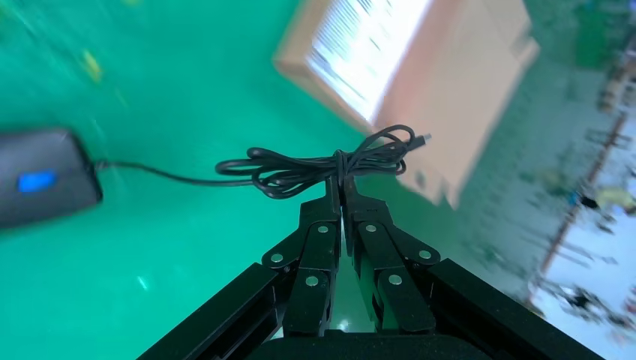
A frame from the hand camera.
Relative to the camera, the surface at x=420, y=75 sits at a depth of 41.7 centimetres.
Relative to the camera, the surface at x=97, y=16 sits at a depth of 21.8 centimetres.
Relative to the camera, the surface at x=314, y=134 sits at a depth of 39.5 centimetres.
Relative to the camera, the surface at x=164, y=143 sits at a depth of 27.8 centimetres.
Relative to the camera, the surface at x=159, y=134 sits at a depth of 27.3 centimetres.
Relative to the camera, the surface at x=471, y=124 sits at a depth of 53.4 centimetres.
